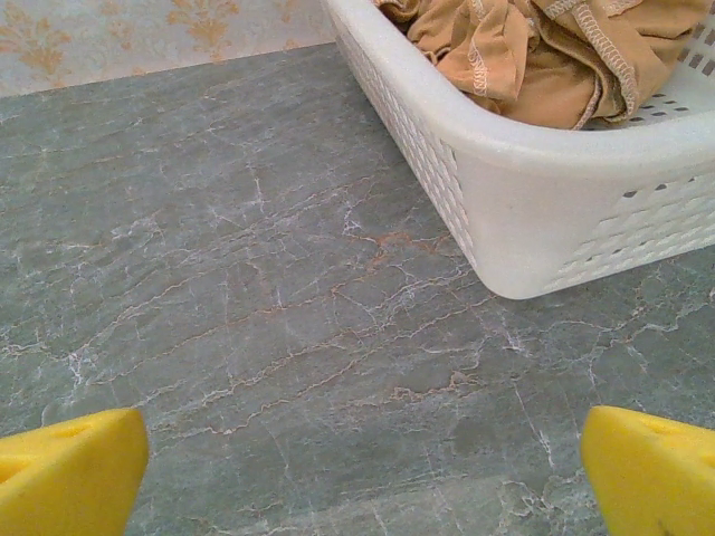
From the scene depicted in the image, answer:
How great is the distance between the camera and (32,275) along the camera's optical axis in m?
0.229

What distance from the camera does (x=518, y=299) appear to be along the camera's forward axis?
0.191 meters

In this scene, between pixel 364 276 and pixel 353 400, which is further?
pixel 364 276

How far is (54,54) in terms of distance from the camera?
373 millimetres

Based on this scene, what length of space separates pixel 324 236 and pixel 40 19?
0.331 m

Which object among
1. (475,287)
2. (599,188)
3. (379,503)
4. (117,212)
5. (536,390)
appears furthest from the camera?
(117,212)

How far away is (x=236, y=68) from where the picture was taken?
37.7cm

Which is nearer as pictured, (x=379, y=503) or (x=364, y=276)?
(x=379, y=503)

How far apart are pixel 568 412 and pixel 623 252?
0.063 meters

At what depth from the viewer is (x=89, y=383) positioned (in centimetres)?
18.3

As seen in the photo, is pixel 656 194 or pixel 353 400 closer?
pixel 656 194

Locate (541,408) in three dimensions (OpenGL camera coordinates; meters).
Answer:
(0.066, -0.053, -0.160)

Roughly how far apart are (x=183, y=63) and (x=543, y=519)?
426 mm

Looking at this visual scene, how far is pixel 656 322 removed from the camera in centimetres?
17.8

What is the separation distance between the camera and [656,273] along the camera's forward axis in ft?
0.639

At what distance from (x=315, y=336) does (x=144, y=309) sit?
0.086m

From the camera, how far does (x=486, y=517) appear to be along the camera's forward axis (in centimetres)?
13.8

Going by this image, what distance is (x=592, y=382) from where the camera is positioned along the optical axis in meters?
0.164

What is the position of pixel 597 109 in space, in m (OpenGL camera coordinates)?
(0.128, 0.084, -0.236)

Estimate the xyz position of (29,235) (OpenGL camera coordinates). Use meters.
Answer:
(-0.193, 0.017, -0.252)

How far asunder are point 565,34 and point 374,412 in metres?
0.221

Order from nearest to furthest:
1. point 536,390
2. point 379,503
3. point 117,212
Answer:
point 379,503 → point 536,390 → point 117,212

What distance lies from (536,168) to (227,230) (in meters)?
0.186
